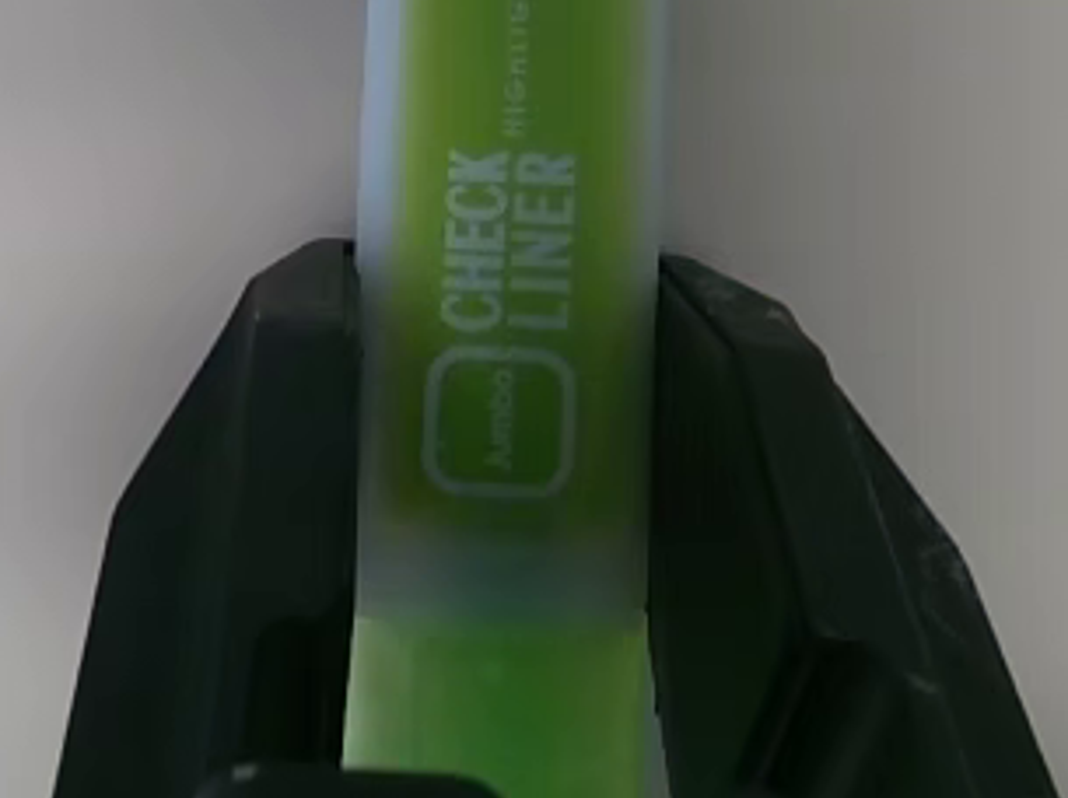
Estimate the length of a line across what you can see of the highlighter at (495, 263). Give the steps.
Real size ≈ 2.2 cm
Edges: (360, 260), (654, 267)
Size in pixels = √((654 - 360)² + (267 - 260)²) = 294 px
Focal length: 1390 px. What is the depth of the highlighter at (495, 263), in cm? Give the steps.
Distance from the camera = focal length × real size / size in pixels = 1390 × 2.2 / 294 = 10.4 cm
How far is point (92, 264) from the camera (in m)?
0.128
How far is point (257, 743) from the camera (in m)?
0.072
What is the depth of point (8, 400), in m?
0.129
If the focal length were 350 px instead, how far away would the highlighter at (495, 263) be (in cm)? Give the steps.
Distance from the camera = focal length × real size / size in pixels = 350 × 2.2 / 294 = 2.6 cm
